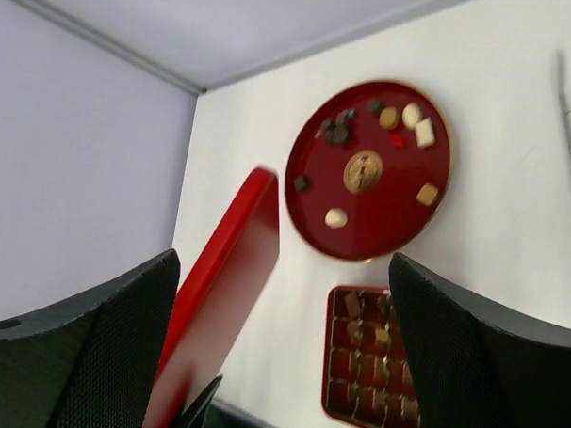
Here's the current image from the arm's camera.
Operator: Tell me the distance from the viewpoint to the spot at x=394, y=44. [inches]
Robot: roughly 24.3 in
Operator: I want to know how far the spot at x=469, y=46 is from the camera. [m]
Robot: roughly 0.532 m
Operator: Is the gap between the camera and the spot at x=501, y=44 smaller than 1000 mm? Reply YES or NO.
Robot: YES
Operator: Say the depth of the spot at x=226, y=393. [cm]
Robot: roughly 71.5 cm
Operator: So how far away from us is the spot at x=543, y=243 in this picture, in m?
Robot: roughly 0.429 m
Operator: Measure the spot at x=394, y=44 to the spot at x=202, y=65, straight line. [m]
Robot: roughly 0.481 m
